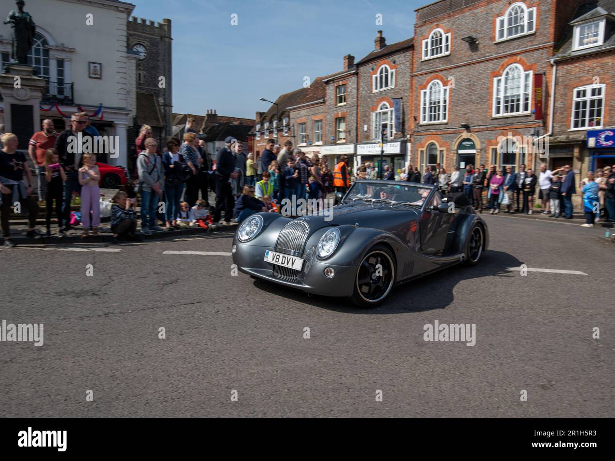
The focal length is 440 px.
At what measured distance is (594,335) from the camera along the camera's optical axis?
13.8 ft

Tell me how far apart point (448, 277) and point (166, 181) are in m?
5.94

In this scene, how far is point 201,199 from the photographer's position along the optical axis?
10.4 metres

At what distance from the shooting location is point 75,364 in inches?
129

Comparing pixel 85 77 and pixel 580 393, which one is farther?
pixel 85 77

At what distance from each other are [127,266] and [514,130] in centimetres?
2282

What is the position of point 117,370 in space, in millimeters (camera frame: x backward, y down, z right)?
(-3195, 1007, -1367)

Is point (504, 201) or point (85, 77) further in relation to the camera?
point (85, 77)

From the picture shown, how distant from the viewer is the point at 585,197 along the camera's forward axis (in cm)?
1360

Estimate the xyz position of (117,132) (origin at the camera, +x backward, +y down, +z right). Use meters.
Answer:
(-27.92, -6.17, -11.91)

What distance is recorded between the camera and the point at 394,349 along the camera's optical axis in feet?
12.3

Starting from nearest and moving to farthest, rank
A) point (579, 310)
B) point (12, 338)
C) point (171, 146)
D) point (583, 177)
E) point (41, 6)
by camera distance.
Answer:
point (12, 338)
point (579, 310)
point (171, 146)
point (583, 177)
point (41, 6)

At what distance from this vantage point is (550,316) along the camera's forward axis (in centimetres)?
472

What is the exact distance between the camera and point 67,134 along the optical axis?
26.4 ft

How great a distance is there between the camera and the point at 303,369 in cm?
332

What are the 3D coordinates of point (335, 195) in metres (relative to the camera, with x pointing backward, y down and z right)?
(-7.40, -0.58, 0.47)

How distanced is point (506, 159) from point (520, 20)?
728 cm

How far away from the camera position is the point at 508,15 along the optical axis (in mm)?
24020

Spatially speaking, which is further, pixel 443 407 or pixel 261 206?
pixel 261 206

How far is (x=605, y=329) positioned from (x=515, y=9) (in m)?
24.6

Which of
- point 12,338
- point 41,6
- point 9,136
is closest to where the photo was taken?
point 12,338

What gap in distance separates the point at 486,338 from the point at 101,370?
10.6 feet

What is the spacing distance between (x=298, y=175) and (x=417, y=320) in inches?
311
